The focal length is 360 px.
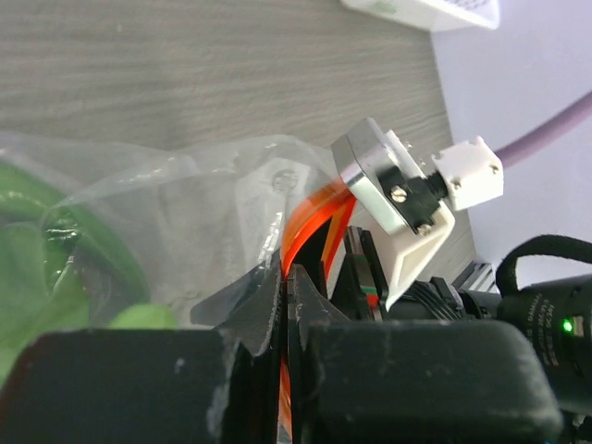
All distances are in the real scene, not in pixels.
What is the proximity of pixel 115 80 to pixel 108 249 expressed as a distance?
13.4 centimetres

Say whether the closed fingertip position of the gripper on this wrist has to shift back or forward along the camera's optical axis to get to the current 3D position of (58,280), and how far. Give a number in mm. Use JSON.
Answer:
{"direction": "forward", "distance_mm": 94}

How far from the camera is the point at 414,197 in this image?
0.140 meters

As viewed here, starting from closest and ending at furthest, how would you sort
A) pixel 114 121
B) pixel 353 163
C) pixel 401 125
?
pixel 353 163
pixel 114 121
pixel 401 125

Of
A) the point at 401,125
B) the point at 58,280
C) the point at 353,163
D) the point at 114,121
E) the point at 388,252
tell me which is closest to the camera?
the point at 353,163

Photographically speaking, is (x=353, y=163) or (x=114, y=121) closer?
(x=353, y=163)

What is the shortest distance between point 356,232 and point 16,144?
0.231 meters

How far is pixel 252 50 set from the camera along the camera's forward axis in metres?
0.379

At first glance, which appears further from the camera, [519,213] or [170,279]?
[519,213]

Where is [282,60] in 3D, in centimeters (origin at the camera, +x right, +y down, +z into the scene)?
(-1.6, -18.5, 40.8)

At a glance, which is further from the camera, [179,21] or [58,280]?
[179,21]

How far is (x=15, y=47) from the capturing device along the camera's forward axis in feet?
0.799

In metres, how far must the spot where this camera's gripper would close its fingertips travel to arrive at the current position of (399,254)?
0.047

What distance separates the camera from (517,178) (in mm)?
684

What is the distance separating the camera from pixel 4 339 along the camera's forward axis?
0.728ft

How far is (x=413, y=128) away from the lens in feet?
1.955

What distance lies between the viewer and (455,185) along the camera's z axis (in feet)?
0.450

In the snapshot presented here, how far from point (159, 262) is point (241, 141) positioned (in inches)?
5.68

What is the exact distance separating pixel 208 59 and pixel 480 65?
541mm

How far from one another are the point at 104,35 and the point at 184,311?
23.1cm

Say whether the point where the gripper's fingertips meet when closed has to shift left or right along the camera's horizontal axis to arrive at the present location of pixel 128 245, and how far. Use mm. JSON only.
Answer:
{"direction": "left", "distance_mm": 127}

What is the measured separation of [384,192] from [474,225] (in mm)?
710

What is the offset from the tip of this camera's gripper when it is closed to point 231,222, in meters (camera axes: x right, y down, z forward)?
(-0.059, -0.020, 0.197)

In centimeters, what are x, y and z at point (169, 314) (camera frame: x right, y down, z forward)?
(-10.5, 7.5, 29.7)

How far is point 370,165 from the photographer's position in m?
0.139

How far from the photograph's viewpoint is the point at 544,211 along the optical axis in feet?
2.218

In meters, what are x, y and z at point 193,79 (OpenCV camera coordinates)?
(-0.095, -0.133, 0.332)
